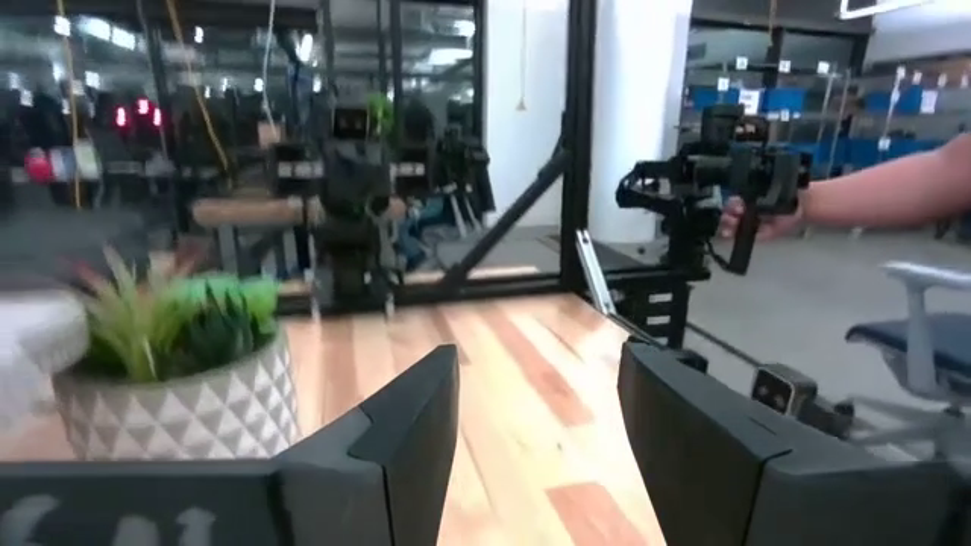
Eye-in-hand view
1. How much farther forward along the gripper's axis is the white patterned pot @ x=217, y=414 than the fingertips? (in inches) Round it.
About 6 inches.
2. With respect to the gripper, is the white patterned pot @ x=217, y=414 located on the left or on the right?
Left.
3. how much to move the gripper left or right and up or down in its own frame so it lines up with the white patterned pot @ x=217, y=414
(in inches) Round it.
7 inches left, then 5 inches down.
